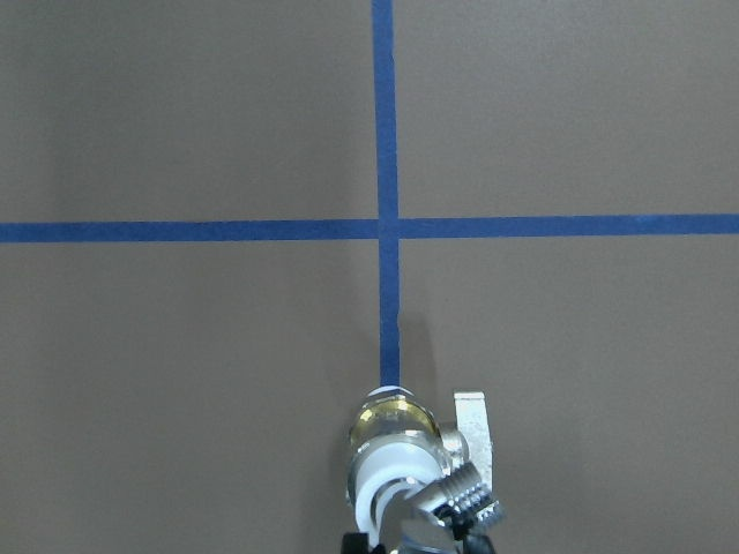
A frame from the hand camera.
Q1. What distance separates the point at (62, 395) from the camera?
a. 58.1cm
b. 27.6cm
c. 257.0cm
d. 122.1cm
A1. b. 27.6cm

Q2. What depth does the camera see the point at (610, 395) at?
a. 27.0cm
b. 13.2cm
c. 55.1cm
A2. a. 27.0cm

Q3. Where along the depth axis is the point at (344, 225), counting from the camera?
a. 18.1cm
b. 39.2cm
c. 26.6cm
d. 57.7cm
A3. c. 26.6cm

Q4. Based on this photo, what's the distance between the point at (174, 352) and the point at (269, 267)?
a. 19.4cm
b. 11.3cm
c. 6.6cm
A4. c. 6.6cm

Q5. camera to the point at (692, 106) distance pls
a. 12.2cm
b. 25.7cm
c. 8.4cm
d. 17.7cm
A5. b. 25.7cm

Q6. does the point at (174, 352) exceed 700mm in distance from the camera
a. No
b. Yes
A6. a. No

